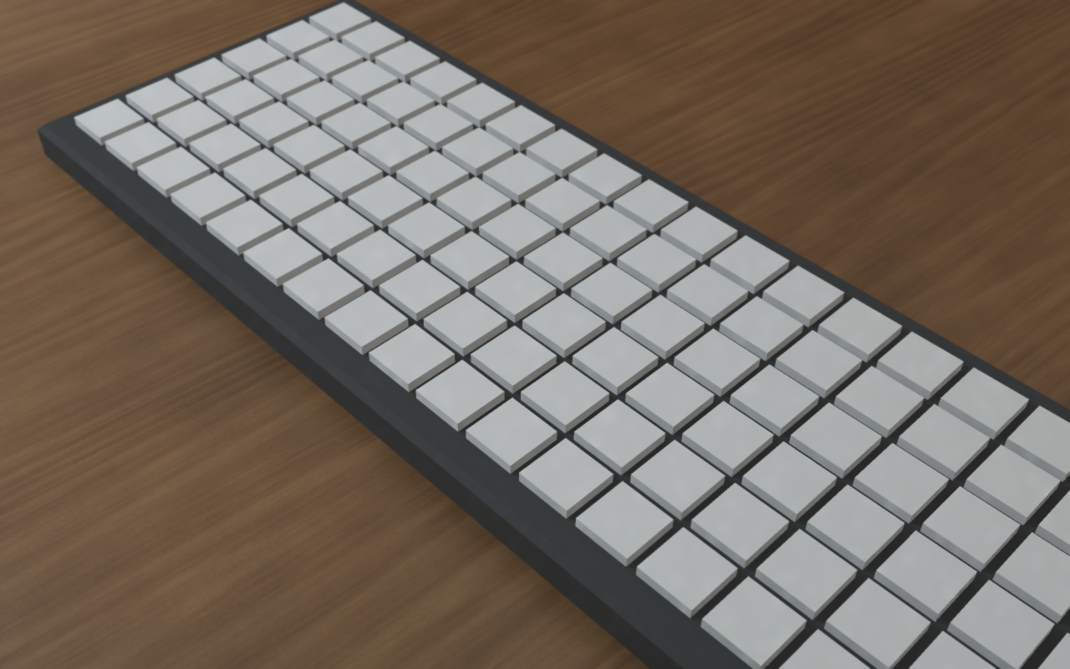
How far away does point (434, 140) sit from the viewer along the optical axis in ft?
1.299

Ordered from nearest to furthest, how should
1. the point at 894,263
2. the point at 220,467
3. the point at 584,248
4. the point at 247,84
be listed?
the point at 220,467, the point at 584,248, the point at 894,263, the point at 247,84

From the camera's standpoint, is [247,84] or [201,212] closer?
[201,212]

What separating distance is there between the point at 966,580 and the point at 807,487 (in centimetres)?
4.1

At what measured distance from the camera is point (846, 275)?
37.6 centimetres

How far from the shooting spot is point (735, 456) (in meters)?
0.301

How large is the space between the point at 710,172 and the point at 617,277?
8.4 centimetres

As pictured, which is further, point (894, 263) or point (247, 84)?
point (247, 84)

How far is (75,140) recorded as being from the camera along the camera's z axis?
398mm

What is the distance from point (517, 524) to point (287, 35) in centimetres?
23.1

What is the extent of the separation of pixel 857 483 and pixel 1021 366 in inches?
3.30

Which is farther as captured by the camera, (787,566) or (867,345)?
(867,345)

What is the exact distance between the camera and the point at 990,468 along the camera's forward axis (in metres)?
0.299

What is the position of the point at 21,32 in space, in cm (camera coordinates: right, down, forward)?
(-19.7, -11.6, 47.4)

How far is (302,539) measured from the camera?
0.302 meters

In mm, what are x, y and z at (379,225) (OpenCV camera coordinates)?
(-46, -33, 368)

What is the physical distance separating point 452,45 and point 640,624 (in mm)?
271

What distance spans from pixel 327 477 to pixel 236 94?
0.160m

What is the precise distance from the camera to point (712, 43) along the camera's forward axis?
0.475 m

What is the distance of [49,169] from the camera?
16.15 inches

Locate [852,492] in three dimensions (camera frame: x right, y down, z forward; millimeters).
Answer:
(75, 37, 293)

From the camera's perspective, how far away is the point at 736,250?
35.8 centimetres

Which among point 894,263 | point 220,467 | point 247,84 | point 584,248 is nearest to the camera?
point 220,467
